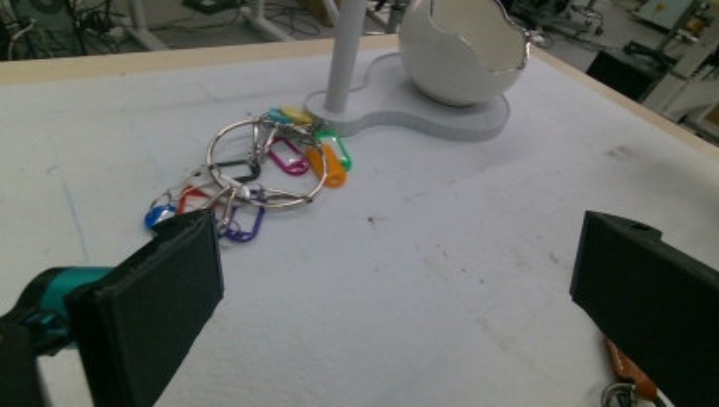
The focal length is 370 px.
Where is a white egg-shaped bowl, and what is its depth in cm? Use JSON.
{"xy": [463, 43], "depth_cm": 32.4}
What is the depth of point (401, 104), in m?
0.373
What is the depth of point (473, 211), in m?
0.301
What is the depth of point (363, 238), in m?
0.255
